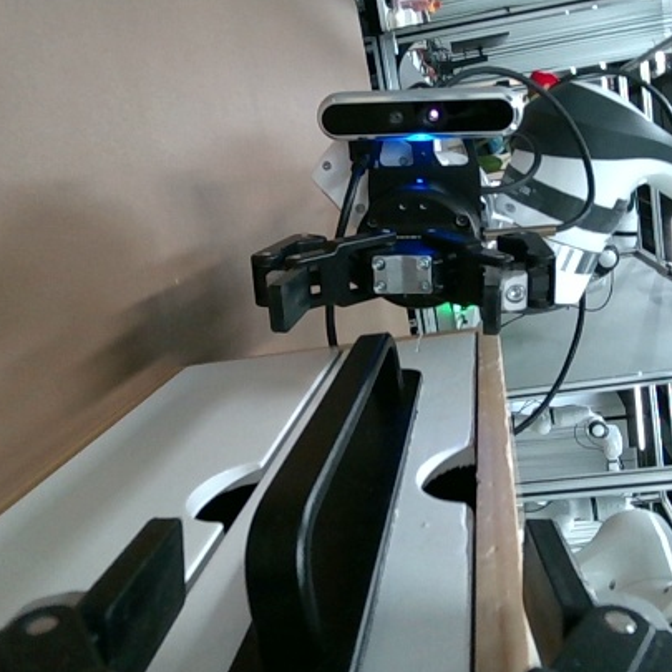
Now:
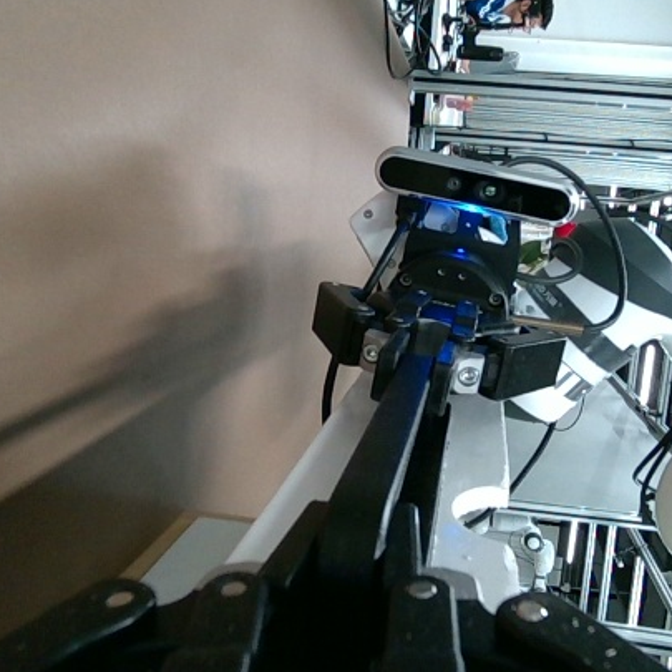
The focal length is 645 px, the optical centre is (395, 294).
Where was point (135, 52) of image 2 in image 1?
out of view
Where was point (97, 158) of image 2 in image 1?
out of view
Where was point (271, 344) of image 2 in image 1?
[241, 215]
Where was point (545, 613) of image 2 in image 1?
on the gripper
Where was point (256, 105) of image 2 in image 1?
out of view
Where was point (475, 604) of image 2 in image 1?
on the gripper
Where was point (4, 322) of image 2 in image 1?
out of view
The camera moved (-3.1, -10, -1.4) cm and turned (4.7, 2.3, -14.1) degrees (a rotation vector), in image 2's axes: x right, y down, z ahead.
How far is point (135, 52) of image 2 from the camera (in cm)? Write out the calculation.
In image 1: out of view, so can't triangulate
Estimated depth ≈ 31.0 cm
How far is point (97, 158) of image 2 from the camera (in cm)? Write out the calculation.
In image 1: out of view, so can't triangulate
Estimated depth ≈ 28.7 cm
